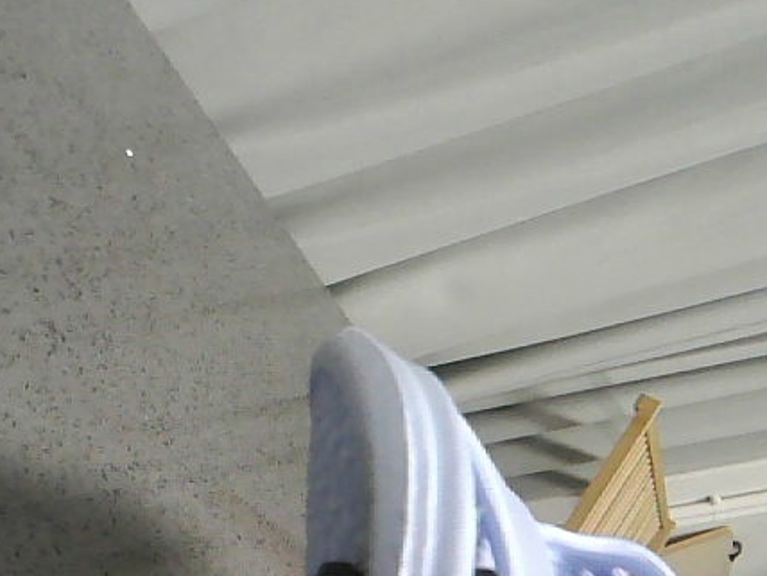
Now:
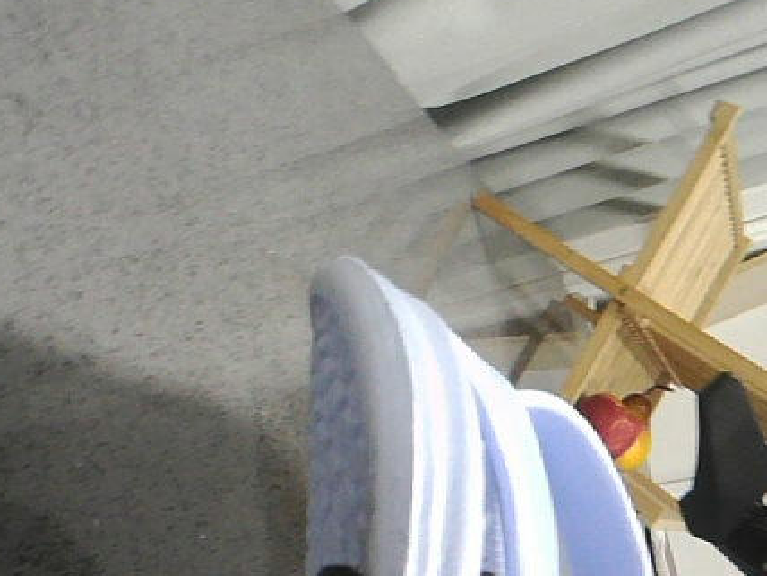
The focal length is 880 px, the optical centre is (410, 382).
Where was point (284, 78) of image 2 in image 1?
[266, 332]
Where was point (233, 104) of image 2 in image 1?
[220, 349]
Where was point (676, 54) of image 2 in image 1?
[607, 352]
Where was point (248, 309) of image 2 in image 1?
[204, 525]
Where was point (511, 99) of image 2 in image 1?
[462, 372]
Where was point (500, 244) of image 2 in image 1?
hidden
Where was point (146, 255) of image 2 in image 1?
[125, 466]
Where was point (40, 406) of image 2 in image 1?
out of view
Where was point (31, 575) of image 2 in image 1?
out of view
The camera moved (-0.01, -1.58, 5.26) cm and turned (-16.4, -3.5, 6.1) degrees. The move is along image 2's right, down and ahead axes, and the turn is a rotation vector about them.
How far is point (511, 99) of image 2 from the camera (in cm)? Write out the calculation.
In image 1: (462, 372)
Lens distortion: small
With the camera's turn undone = (462, 372) rotated by (16.4, 3.5, -6.1) degrees = (505, 103)
Parallax in x = 505 - 511 = -6 px, too small to triangulate
Estimated depth ≈ 89.4 cm
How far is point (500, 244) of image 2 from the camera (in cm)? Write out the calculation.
In image 1: hidden, so can't triangulate
Estimated depth ≈ 101.8 cm
